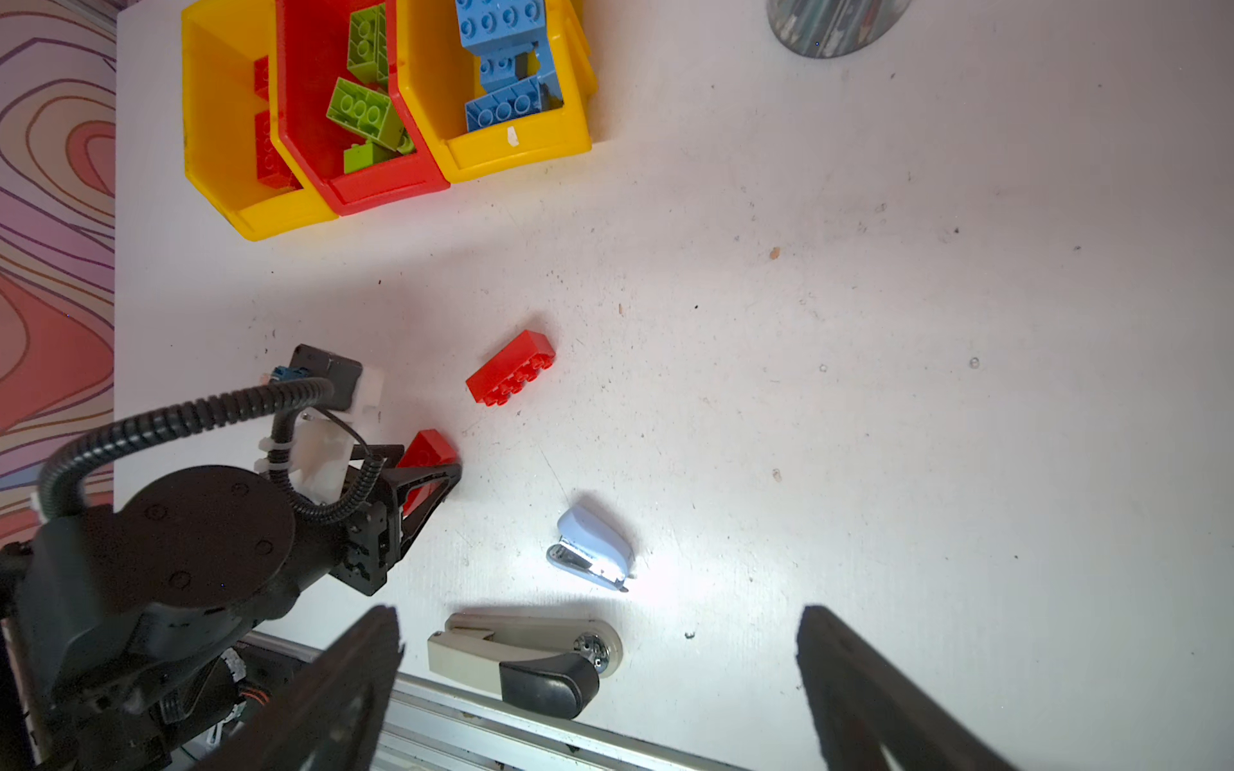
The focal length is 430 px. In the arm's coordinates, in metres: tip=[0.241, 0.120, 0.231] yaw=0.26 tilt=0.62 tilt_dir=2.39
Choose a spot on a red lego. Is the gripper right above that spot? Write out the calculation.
Red lego: at (524, 357)
Where the gripper would land: (700, 476)
Error right in the image: about -0.119 m
Error up in the image: about 0.080 m
Image right, in the arm's axes = (cos(yaw), sin(yaw)) = (cos(0.26), sin(0.26)) = (0.966, 0.257)
Image up, in the arm's axes = (-sin(yaw), cos(yaw)) = (-0.257, 0.966)
Move = error right * image right + error up * image up = -0.119 * (0.966, 0.257) + 0.080 * (-0.257, 0.966) = (-0.136, 0.047) m
Target = tip + move = (0.241, 0.120) + (-0.136, 0.047) = (0.105, 0.167) m
Length of the move = sqrt((-0.136)^2 + 0.047^2) = 0.144 m
Lined up (within 0.02 m)? 0.144 >= 0.02, so no
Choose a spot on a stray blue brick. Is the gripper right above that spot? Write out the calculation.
Stray blue brick: at (511, 103)
Where the gripper would land: (700, 476)
Error right in the image: about -0.134 m
Error up in the image: about 0.267 m
Image right, in the arm's axes = (cos(yaw), sin(yaw)) = (cos(0.26), sin(0.26)) = (0.966, 0.257)
Image up, in the arm's axes = (-sin(yaw), cos(yaw)) = (-0.257, 0.966)
Move = error right * image right + error up * image up = -0.134 * (0.966, 0.257) + 0.267 * (-0.257, 0.966) = (-0.198, 0.223) m
Target = tip + move = (0.241, 0.120) + (-0.198, 0.223) = (0.043, 0.343) m
Length of the move = sqrt((-0.198)^2 + 0.223^2) = 0.298 m
Lined up (within 0.02 m)? 0.298 >= 0.02, so no
